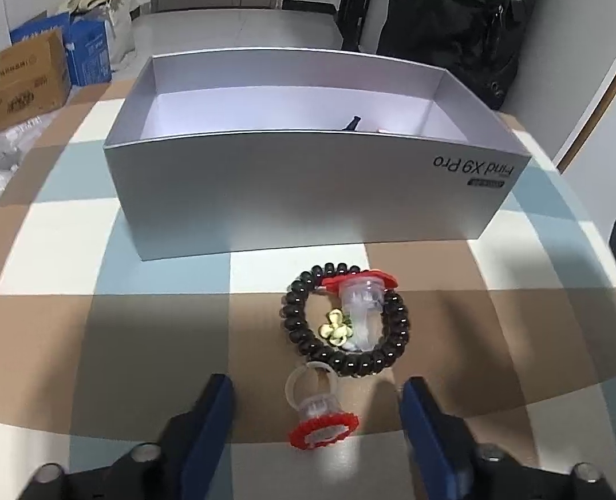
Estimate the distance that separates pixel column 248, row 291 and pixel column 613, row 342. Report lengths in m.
About 0.217 metres
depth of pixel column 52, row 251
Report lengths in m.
About 0.145 metres
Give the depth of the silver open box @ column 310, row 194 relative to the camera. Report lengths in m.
About 0.139 metres
